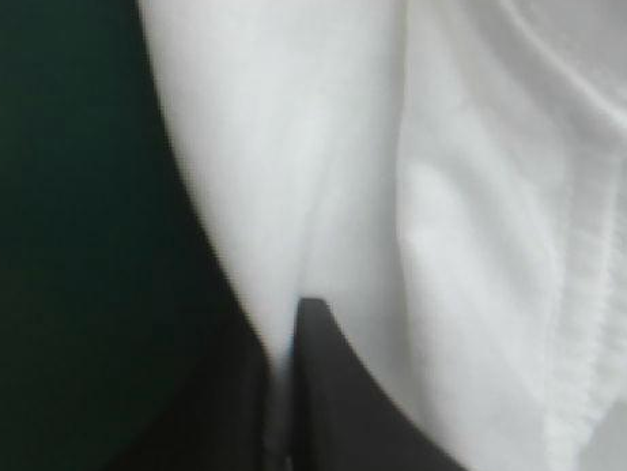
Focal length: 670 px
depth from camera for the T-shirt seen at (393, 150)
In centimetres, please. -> 12.4 centimetres.
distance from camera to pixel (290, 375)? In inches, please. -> 4.3 inches.
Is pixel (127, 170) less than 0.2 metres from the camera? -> Yes.
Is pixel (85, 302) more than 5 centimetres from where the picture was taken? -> Yes.
